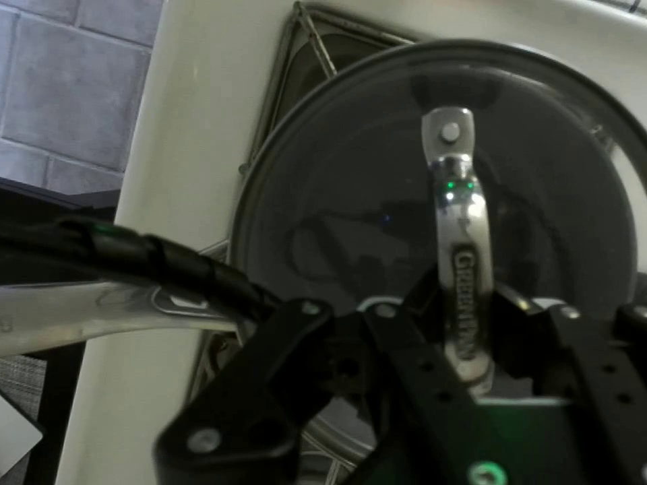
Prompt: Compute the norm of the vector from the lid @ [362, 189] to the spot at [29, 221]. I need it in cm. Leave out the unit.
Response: 47.2

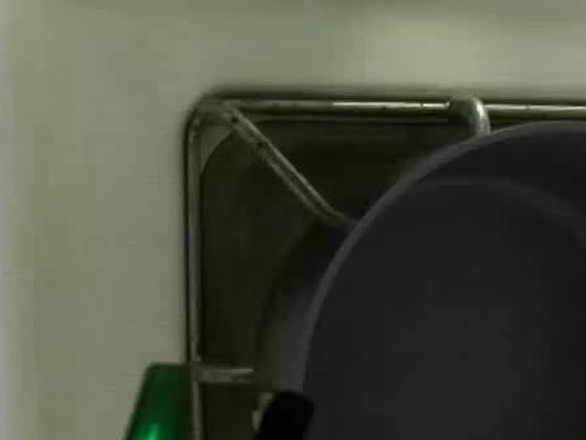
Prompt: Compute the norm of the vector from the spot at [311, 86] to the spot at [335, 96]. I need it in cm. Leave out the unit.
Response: 1.1

